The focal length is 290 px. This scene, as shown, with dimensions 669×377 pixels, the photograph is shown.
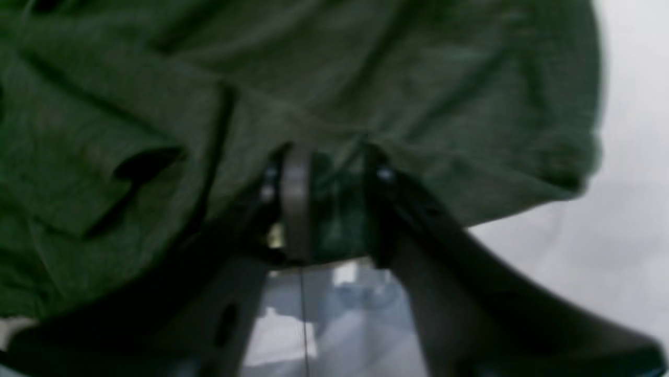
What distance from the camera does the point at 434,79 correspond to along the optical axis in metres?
0.119

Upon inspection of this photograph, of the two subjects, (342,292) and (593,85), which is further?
(342,292)

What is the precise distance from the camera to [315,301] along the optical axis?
16.1 centimetres

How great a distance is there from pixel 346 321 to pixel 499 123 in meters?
0.127

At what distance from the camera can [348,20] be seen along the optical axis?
11.8 cm

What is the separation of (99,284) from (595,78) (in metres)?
0.239

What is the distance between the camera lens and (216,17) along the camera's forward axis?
121 millimetres

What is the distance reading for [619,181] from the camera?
0.436ft

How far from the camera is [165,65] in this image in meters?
0.122

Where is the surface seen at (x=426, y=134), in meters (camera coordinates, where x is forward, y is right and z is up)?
(0.120, 0.038, 0.023)

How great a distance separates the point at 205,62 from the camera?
0.401 ft

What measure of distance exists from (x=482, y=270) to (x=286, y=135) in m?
0.091

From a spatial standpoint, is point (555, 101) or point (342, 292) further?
point (342, 292)

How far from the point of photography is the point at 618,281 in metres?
0.143

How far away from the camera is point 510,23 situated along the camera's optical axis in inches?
4.47

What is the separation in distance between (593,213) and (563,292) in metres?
0.044

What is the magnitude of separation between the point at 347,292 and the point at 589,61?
0.505 feet

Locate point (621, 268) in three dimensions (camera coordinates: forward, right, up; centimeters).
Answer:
(14.2, 14.4, -4.0)

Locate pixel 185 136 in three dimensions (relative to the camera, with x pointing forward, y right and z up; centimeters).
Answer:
(12.5, -6.5, 2.3)

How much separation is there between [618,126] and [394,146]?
0.342 ft
